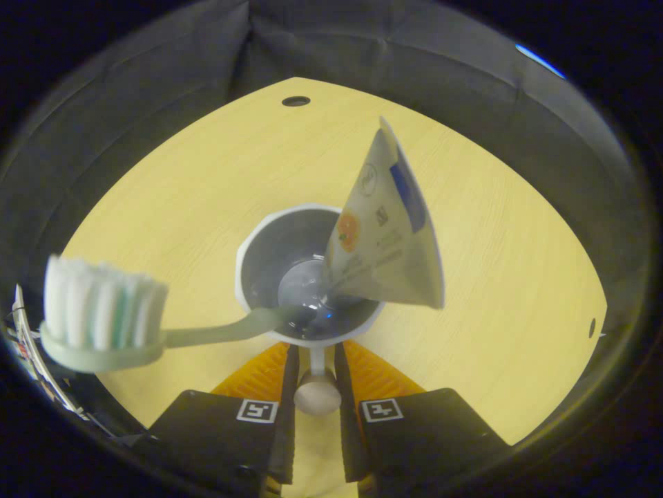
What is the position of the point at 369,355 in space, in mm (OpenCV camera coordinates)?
(23, 71, 116)

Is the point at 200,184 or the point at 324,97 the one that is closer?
the point at 200,184

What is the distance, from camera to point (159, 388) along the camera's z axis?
15.0 centimetres

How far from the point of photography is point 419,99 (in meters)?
0.361

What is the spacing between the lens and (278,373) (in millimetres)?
94

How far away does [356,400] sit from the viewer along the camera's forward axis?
2.81 inches

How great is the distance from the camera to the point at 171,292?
8.02 inches

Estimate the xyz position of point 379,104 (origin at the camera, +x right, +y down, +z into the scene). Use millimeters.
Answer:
(100, -324, 343)

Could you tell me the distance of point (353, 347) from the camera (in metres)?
0.127

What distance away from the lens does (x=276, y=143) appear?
0.940ft

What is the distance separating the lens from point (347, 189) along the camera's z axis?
25.2 centimetres

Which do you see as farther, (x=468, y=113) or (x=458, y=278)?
(x=468, y=113)

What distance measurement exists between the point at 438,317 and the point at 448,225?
0.392 feet

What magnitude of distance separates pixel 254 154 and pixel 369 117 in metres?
0.209

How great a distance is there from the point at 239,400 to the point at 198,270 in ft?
0.643

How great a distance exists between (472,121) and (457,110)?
0.042 m

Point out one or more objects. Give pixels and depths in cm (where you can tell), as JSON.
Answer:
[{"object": "green toothbrush", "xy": [102, 321]}, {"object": "light wooden desk", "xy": [496, 207], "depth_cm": 24.7}, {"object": "toothpaste tube", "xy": [389, 235]}, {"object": "white cup", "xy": [261, 242]}]
